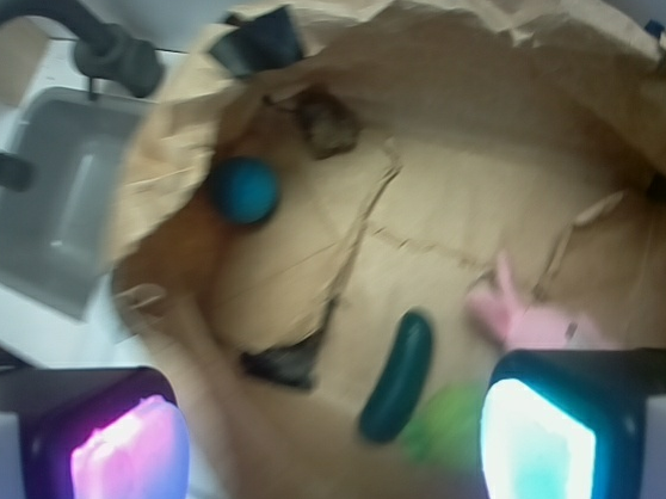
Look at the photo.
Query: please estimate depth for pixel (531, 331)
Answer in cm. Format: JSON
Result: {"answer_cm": 18.3}
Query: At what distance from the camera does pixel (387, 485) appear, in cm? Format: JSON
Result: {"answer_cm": 17.6}
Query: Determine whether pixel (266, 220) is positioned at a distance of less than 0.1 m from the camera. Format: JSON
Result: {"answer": false}
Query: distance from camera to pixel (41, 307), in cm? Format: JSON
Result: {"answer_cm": 30.4}
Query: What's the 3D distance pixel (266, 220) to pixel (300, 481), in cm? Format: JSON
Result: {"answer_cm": 15.4}
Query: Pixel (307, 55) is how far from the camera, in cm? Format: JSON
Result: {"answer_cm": 17.0}
